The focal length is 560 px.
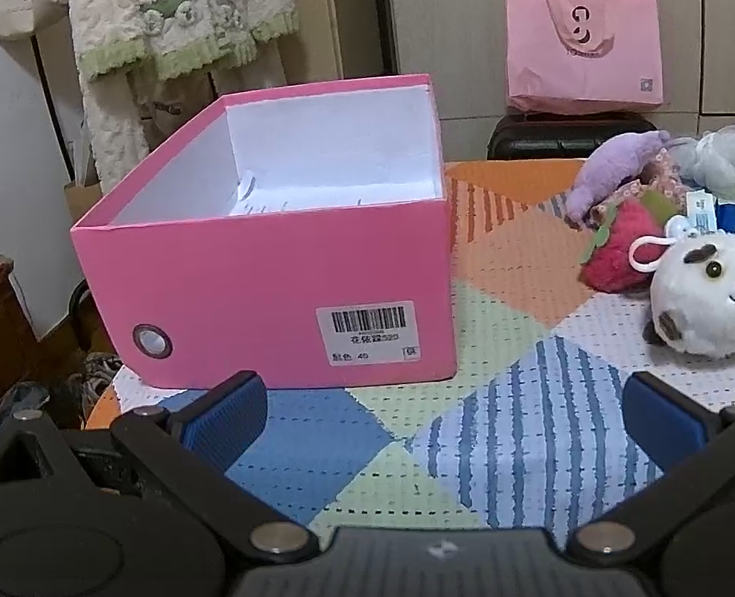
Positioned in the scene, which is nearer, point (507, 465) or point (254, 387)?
point (254, 387)

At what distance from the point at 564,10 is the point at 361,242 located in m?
0.94

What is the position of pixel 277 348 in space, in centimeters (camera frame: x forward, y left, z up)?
(29.5, 4.8, -2.7)

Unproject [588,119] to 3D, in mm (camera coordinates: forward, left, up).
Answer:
(1009, -438, 356)

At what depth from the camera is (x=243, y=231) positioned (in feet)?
0.84

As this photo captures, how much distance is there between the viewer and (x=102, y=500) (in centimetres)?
6.8

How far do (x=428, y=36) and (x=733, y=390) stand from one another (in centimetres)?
104.6

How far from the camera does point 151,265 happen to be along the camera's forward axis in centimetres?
27.2

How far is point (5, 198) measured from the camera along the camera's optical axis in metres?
1.23

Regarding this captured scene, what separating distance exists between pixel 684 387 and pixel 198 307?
26.2 cm

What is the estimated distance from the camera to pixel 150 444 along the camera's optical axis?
8.6 cm

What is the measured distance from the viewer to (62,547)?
57 millimetres

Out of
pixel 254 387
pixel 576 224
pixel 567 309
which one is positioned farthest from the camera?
pixel 576 224

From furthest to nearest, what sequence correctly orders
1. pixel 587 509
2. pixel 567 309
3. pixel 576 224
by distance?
pixel 576 224
pixel 567 309
pixel 587 509

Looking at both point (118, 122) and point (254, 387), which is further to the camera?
point (118, 122)

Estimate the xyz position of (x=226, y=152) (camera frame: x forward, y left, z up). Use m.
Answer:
(0.505, 0.137, 0.135)

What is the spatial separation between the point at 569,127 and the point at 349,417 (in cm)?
89.8

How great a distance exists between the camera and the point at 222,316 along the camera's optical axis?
286 mm

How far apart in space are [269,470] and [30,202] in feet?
4.57

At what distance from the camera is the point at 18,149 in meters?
1.24

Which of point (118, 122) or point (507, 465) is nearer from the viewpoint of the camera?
point (507, 465)

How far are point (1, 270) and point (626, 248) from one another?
40.69 inches

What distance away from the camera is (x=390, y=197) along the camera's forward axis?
1.658 ft
